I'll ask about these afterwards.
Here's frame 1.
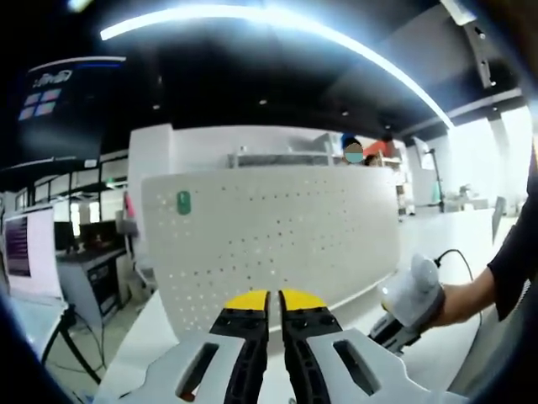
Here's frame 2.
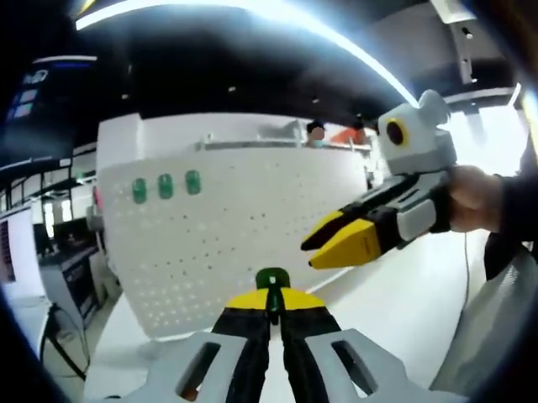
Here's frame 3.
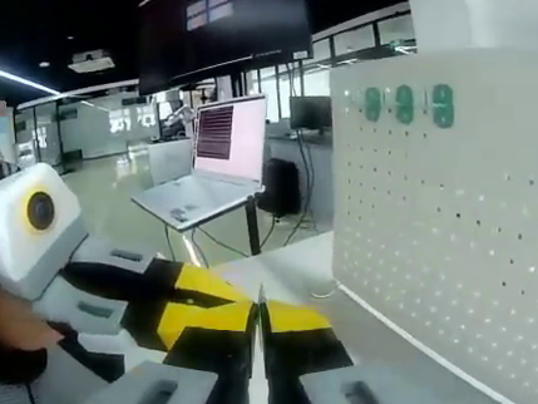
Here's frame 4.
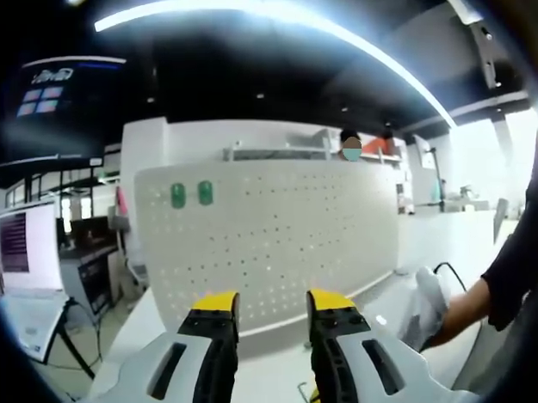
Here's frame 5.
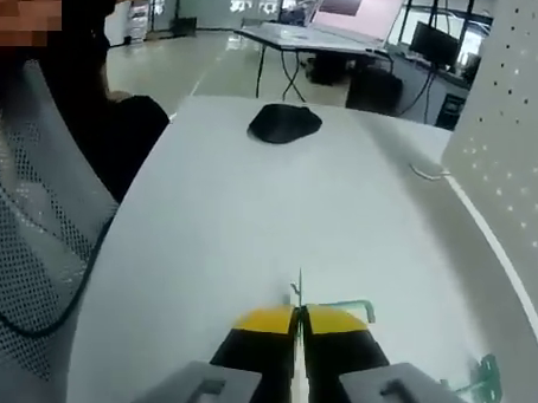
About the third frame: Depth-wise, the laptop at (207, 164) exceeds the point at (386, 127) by 53.6 cm.
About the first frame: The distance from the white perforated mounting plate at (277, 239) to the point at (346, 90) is 291.3 cm.
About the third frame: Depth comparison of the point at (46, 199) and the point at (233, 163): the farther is the point at (233, 163).
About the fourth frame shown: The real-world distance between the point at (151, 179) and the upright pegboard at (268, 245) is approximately 25.8 cm.
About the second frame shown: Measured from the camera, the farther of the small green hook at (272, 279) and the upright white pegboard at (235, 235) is the upright white pegboard.
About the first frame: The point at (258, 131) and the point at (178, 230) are 291.9 cm apart.
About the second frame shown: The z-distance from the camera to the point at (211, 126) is 256.1 cm.
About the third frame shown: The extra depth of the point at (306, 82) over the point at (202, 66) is 402.3 cm.
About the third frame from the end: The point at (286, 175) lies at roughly 256.6 cm from the camera.
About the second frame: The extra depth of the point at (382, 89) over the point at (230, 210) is 220.3 cm.
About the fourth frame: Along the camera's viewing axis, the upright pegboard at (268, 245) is 35.4 cm out.
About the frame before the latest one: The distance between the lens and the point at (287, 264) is 36.6 cm.
